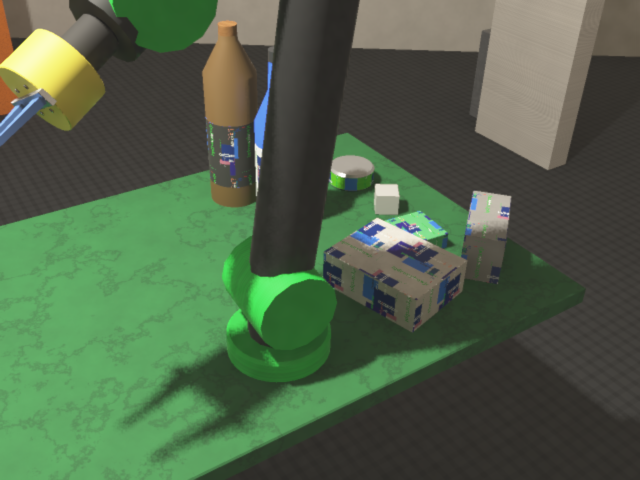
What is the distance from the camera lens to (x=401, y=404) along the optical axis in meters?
1.855

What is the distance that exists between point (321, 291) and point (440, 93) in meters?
2.932

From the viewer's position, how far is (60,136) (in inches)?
122.41

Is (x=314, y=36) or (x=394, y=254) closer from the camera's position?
(x=314, y=36)

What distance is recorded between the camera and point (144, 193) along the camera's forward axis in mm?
1287

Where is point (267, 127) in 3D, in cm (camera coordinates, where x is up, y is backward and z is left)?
(12.3, -77.9, 5.8)

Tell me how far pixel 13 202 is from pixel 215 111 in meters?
1.776

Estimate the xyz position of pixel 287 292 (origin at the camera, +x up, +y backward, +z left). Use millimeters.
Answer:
(-61, -832, 38)

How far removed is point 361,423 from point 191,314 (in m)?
0.913

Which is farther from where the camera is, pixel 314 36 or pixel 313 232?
pixel 313 232

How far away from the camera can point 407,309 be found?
0.975 metres

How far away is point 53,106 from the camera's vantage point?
0.641 m

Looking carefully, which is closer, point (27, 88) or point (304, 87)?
point (27, 88)

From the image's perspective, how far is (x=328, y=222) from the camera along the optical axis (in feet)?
4.001

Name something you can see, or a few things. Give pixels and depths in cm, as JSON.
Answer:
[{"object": "cube", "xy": [386, 199], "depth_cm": 122.6}, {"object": "bottle", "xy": [231, 119], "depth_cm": 116.0}]

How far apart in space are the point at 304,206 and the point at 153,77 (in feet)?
10.270

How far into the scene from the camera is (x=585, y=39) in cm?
266.2

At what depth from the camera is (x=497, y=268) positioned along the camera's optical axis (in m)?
1.069
